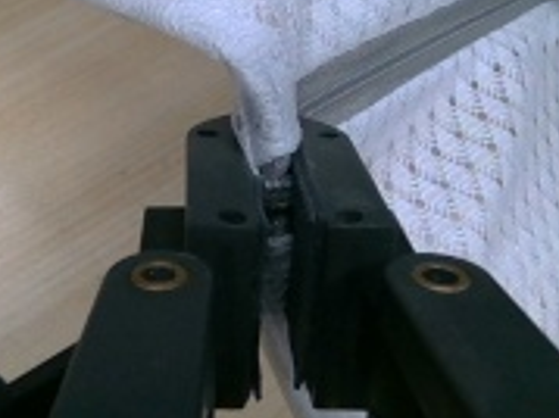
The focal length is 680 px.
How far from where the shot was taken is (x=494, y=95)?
0.570ft

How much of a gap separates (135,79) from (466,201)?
0.305 feet

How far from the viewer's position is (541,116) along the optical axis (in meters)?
0.183

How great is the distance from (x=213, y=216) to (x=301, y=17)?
61 mm

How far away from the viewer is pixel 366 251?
82 mm

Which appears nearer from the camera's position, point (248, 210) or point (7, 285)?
point (248, 210)

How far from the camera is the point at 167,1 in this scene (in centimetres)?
9.9

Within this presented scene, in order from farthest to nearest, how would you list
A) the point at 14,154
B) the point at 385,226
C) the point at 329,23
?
the point at 14,154, the point at 329,23, the point at 385,226

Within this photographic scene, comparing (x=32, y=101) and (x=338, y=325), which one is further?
(x=32, y=101)

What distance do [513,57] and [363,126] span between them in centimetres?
5.1

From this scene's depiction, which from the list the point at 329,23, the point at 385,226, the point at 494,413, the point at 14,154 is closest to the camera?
the point at 494,413

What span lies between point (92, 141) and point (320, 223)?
0.107 metres

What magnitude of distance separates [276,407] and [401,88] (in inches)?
3.13

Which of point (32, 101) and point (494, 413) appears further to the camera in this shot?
point (32, 101)

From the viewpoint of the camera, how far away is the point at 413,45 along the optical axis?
0.542 ft

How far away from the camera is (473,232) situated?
16.9 cm

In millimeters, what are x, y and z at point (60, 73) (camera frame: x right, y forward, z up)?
(-60, 179, 37)

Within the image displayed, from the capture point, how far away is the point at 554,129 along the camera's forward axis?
0.607 ft

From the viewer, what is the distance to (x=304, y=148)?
3.97 inches

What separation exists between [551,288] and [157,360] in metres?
0.141

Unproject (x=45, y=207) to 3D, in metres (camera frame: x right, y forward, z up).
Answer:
(-0.058, 0.163, 0.000)

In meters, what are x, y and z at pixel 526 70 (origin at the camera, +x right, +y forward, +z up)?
(0.063, 0.179, 0.036)

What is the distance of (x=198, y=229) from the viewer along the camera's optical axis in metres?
0.082
